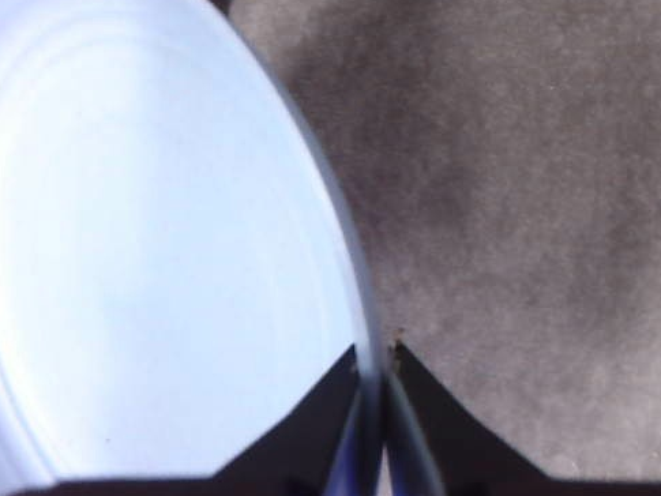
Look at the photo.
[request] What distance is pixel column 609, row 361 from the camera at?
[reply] It's roughly 0.204 m from the lens.
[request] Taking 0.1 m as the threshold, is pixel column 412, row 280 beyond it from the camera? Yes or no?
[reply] yes
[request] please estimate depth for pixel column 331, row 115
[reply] It's about 0.284 m away.
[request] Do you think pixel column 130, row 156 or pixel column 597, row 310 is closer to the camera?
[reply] I'd say pixel column 130, row 156.
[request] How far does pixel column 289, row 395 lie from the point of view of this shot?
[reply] That's 0.156 m.
